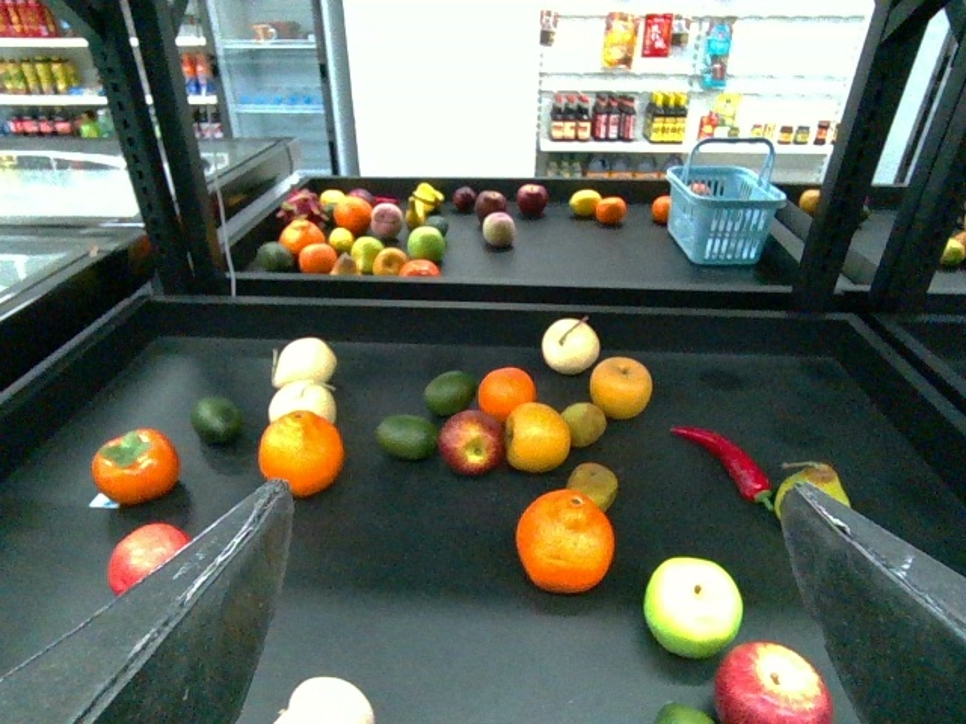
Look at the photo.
The distance from the camera to the big orange is 56 cm.
The span of the big orange from edge to edge is 10 cm.
From where the picture was taken, the blue basket is about 138 cm away.
For the likeliest lemon versus the red chilli, the deeper object is the likeliest lemon.
